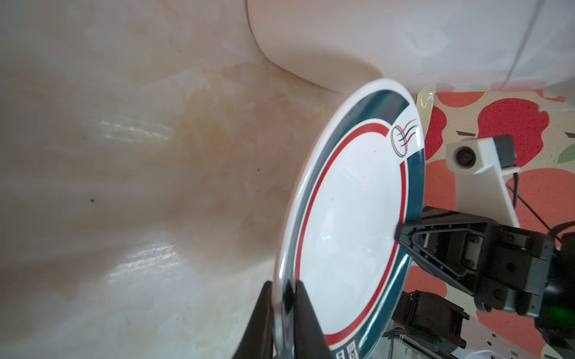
What's farther from the viewpoint: the spot at pixel (x=62, y=45) or the spot at pixel (x=429, y=219)?
The spot at pixel (x=429, y=219)
What's the z-distance of the spot at pixel (x=314, y=222) from the camera? Give it in inches.
4.6 inches
checking depth order, the spot at pixel (x=503, y=347) or the spot at pixel (x=427, y=41) nearer the camera?
The spot at pixel (x=427, y=41)
Range to the spot at pixel (x=202, y=137)? Give it in inches.
4.8 inches
